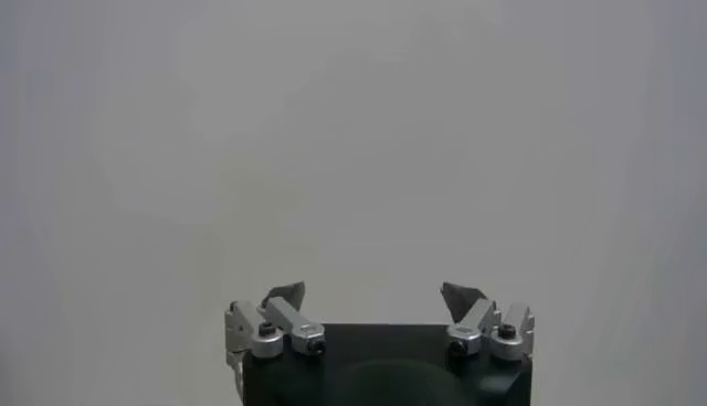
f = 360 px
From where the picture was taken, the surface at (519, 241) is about 44.5 centimetres away.
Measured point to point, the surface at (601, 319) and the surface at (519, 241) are 13.0 centimetres apart.
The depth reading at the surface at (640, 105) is 42.3 centimetres.
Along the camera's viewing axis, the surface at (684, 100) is 41.4 centimetres out.
